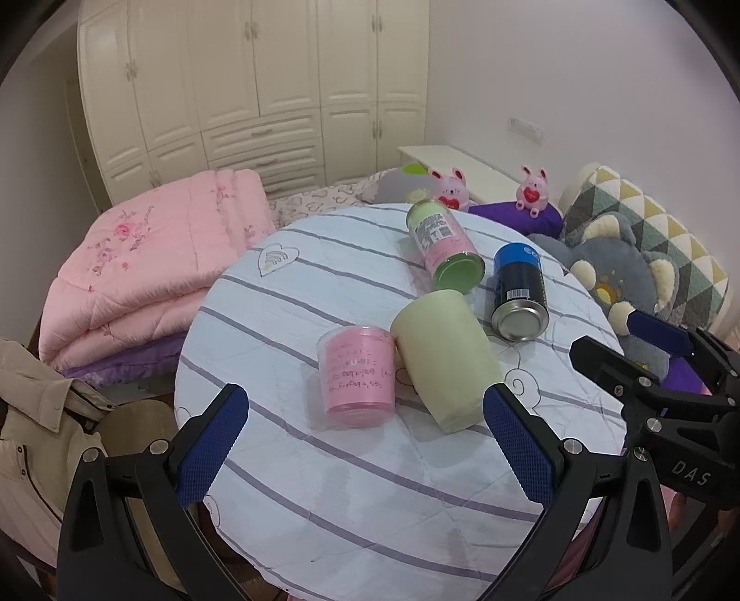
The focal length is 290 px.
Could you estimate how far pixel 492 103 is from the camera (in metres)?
1.180

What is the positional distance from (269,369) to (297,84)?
1.856 meters

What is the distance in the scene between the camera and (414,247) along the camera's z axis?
1.335ft

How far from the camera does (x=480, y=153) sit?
4.781 ft

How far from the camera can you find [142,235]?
0.775m

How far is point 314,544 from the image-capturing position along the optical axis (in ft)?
0.505

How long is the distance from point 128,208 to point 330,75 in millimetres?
1432

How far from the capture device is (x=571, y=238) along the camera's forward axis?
771 millimetres

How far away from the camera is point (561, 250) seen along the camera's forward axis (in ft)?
2.355

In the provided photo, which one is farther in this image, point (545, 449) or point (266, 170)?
point (266, 170)

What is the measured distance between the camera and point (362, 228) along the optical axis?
440mm

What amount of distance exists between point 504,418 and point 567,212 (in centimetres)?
105.0

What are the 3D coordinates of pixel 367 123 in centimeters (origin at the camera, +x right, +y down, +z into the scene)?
(2.4, -127.8, 172.7)

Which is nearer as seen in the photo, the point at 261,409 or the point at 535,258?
the point at 261,409

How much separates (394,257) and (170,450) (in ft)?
1.178

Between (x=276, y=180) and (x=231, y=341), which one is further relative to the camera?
(x=276, y=180)

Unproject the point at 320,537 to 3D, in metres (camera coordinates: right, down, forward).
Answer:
(-0.032, 0.174, 0.158)
